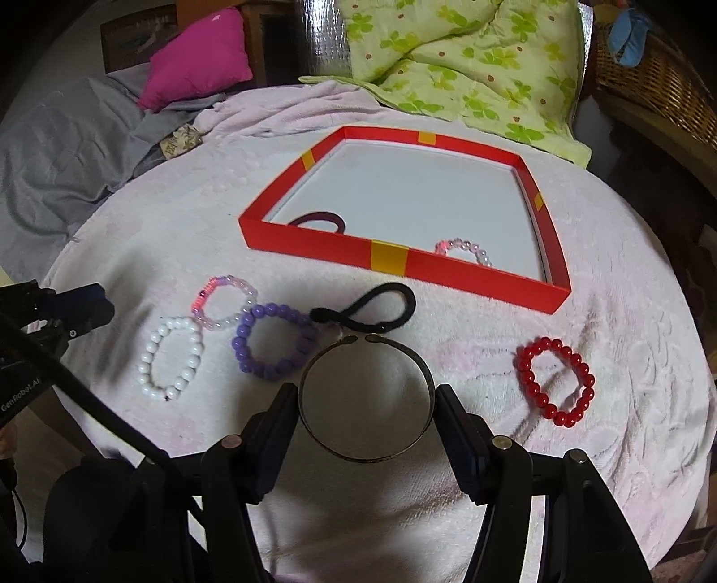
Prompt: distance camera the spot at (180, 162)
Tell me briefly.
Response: Approximately 0.416 metres.

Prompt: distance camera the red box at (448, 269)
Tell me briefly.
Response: Approximately 0.179 metres.

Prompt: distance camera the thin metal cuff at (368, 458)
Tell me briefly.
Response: Approximately 0.102 metres.

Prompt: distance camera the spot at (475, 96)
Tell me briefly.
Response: Approximately 0.519 metres.

